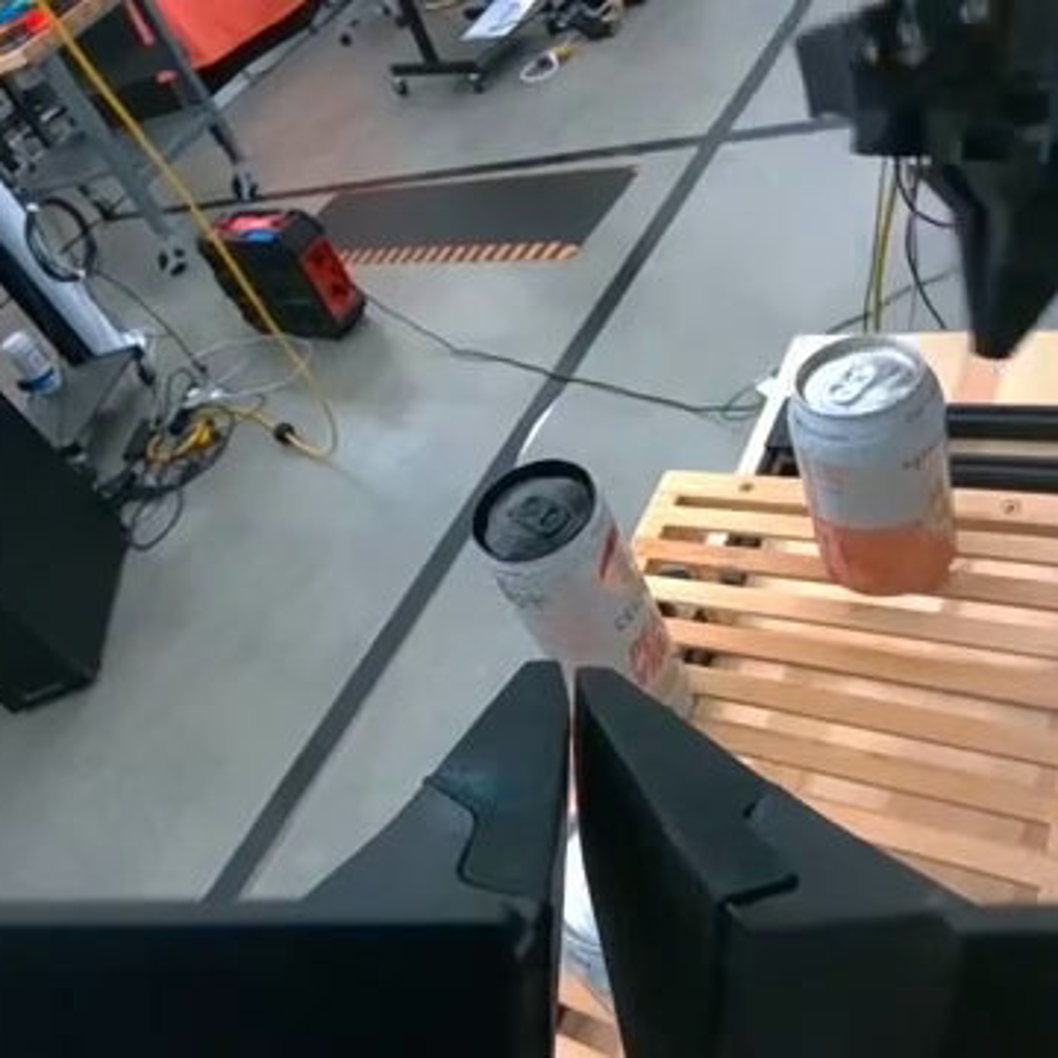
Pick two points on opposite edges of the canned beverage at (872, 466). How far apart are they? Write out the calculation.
Actual size: about 6.3 cm
Endpoints: (802, 472), (948, 460)
Size in pixels = sqrt((948 - 802)^2 + (472 - 460)^2) = 146 px
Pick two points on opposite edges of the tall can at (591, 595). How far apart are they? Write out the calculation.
Actual size: about 5.2 cm
Endpoints: (530, 631), (637, 569)
Size in pixels = sqrt((637 - 530)^2 + (631 - 569)^2) = 124 px
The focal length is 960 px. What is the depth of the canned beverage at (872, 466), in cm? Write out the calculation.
Depth = focal length * actual size / size in pixels = 960 * 6.3 / 146 = 41.4 cm
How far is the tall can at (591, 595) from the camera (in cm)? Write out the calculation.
Depth = focal length * actual size / size in pixels = 960 * 5.2 / 124 = 40.3 cm
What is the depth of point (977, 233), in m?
0.35
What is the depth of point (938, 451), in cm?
42.2
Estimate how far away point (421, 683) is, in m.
1.96
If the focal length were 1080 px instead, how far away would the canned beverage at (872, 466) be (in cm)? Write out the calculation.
Depth = focal length * actual size / size in pixels = 1080 * 6.3 / 146 = 46.6 cm
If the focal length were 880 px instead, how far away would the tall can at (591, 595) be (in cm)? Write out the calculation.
Depth = focal length * actual size / size in pixels = 880 * 5.2 / 124 = 36.9 cm
